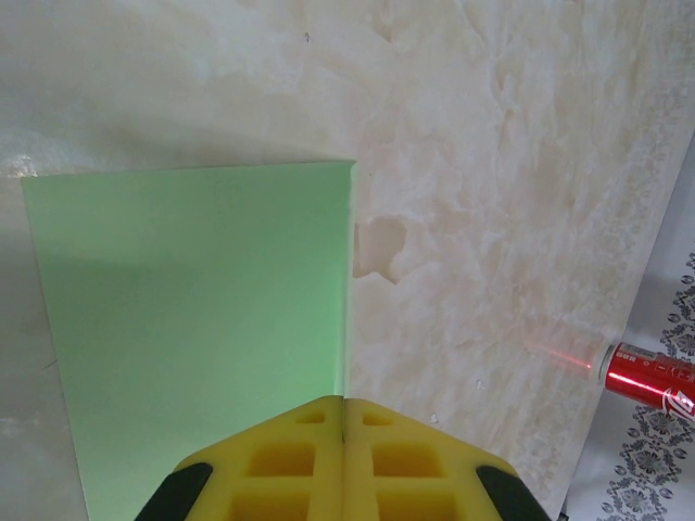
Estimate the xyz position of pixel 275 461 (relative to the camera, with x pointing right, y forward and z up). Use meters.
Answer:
(-0.011, 0.073, -0.034)

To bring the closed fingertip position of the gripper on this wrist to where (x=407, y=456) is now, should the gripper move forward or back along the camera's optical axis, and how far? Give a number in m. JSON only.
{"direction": "back", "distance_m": 0.022}

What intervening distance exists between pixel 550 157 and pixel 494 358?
0.135 metres

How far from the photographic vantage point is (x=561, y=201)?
302 millimetres

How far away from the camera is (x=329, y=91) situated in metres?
0.136

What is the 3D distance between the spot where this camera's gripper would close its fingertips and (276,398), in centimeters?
6.3

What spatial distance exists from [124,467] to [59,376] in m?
0.035

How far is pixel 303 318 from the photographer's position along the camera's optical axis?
15.1 cm

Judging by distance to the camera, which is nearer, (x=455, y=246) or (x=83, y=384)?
(x=83, y=384)

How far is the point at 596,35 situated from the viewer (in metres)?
0.271

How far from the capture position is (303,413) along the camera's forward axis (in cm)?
8.2

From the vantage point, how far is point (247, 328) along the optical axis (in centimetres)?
13.4

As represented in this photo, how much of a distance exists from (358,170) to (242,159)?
0.048 m

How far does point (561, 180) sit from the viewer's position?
11.51 inches

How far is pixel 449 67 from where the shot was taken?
0.175 metres

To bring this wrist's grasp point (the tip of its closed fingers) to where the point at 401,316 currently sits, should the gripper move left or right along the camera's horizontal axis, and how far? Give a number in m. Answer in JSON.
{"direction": "right", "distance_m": 0.027}

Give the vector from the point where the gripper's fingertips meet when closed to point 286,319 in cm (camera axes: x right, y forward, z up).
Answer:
(-1.9, 5.1, 1.5)

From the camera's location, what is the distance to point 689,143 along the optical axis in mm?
587

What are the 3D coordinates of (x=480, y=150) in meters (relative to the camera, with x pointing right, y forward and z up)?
(0.068, 0.207, 0.055)

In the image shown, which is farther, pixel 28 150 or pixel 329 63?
pixel 329 63

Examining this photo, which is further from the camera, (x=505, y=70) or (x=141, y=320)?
(x=505, y=70)

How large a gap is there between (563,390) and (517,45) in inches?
14.43

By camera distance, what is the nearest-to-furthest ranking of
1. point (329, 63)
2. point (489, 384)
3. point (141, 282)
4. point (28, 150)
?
point (28, 150), point (141, 282), point (329, 63), point (489, 384)

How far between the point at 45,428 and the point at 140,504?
0.040 m

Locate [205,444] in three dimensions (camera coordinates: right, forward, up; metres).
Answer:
(-0.043, 0.135, -0.057)

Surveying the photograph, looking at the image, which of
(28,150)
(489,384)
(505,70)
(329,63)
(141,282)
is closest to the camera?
(28,150)

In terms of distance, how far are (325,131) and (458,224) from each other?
0.099 m
